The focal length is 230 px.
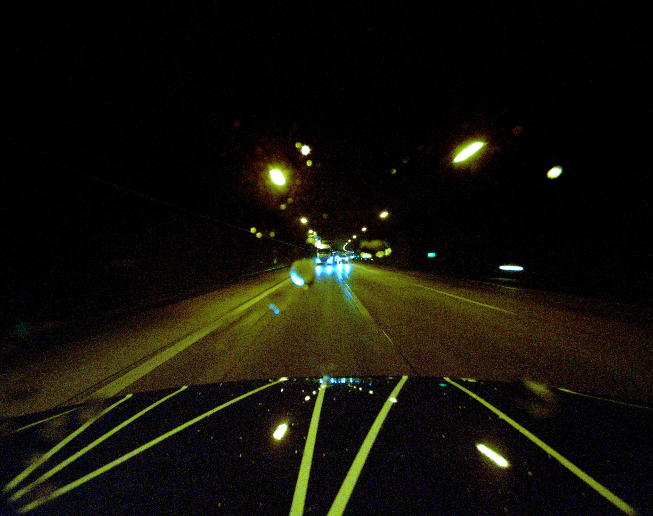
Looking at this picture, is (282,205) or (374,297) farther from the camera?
(282,205)

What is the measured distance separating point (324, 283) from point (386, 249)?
2640 centimetres

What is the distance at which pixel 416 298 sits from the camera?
9.18 meters

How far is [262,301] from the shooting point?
28.8ft

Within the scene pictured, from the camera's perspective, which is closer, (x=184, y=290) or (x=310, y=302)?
(x=310, y=302)

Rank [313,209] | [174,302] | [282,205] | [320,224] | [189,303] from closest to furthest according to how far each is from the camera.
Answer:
1. [174,302]
2. [189,303]
3. [282,205]
4. [313,209]
5. [320,224]

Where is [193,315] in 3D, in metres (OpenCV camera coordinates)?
(-3.96, 1.70, 6.99)

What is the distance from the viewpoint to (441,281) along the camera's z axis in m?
14.8

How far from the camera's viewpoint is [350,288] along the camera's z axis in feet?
40.1

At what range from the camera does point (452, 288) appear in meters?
11.6

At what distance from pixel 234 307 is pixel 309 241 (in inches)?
1696

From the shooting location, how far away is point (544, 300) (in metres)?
8.21

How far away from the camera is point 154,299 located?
8626mm

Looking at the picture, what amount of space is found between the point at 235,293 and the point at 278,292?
193 centimetres

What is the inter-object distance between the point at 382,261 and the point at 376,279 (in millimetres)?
26231

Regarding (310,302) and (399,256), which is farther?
(399,256)

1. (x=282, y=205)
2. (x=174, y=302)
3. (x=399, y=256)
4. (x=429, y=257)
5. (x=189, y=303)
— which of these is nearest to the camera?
(x=174, y=302)

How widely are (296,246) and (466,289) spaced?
3738 centimetres

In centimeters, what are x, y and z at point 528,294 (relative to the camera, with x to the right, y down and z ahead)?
(818, 147, 952)

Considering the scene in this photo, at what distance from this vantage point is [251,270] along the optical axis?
65.4 ft

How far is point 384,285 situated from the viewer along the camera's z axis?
1333cm

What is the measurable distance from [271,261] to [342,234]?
14.1m

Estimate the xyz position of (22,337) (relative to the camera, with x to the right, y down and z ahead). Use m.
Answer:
(-6.30, 1.65, 4.85)
